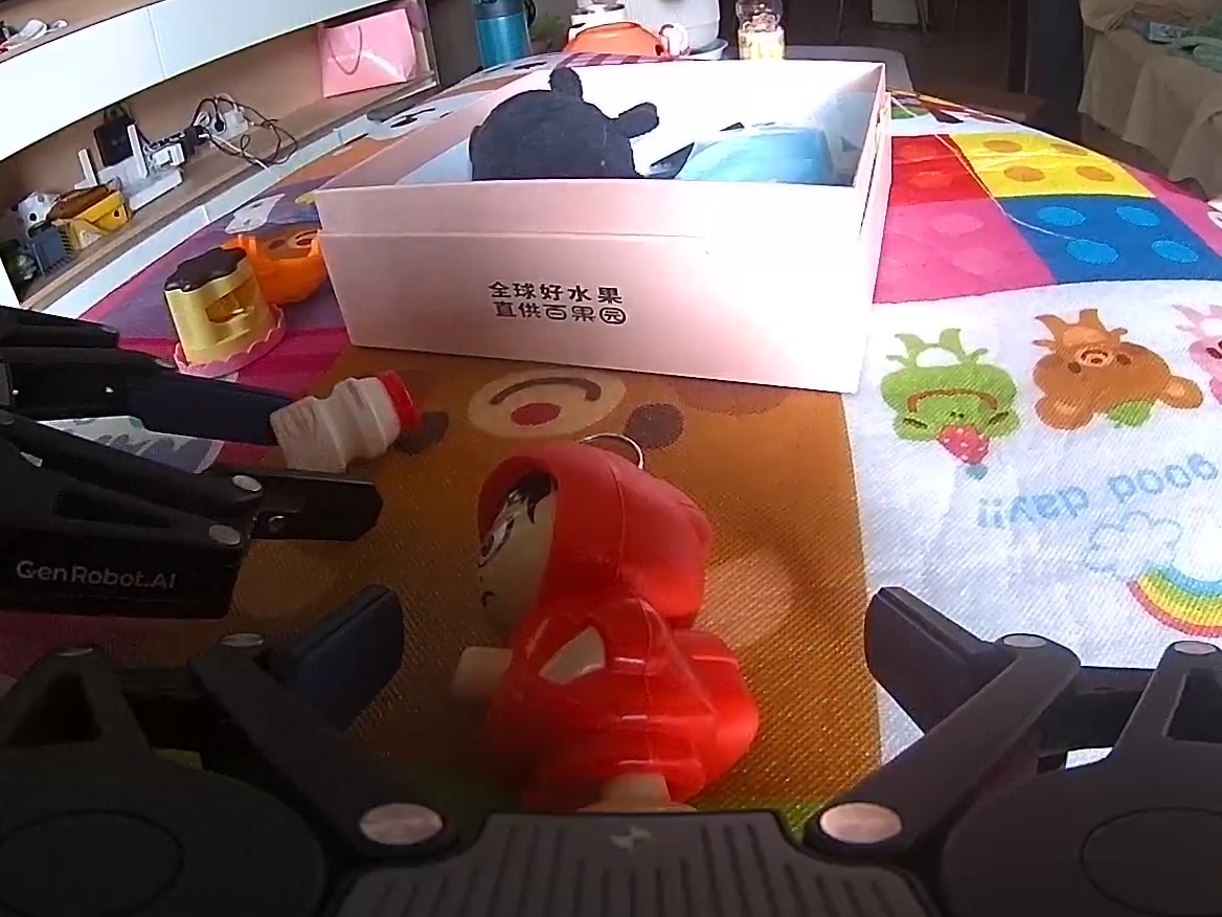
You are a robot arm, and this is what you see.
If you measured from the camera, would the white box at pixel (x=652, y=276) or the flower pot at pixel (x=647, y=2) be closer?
The white box

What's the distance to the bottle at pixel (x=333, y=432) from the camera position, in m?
0.220 meters

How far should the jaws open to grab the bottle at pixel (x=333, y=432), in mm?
24 millimeters

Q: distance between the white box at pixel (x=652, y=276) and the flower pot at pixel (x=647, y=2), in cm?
110.6 centimeters

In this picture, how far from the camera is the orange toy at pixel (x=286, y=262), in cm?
33.7 centimeters

